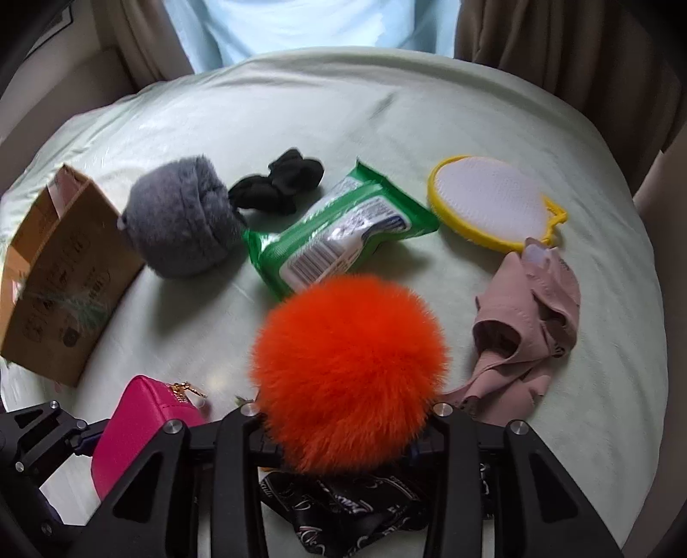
What's the camera's distance to the orange pompom at (348, 365)? Report lengths in inches. Roughly is fine.
=> 3
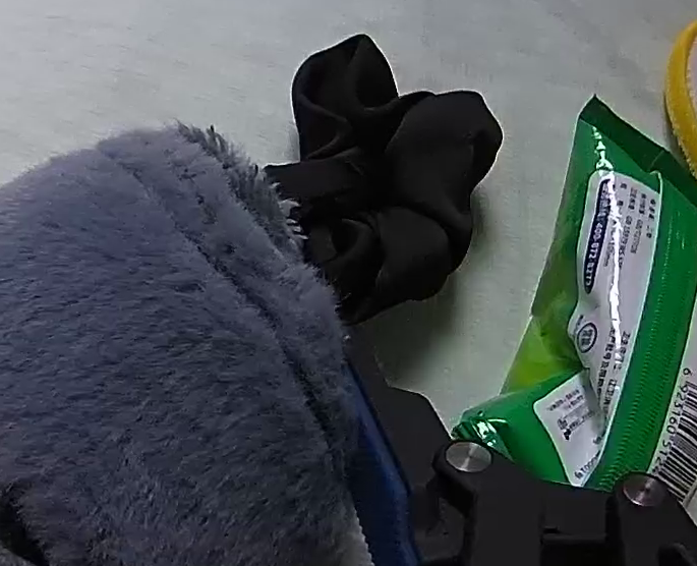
What's the camera's distance to the grey plush pouch at (138, 369)? Report lengths in inches. Roughly is fine.
=> 3
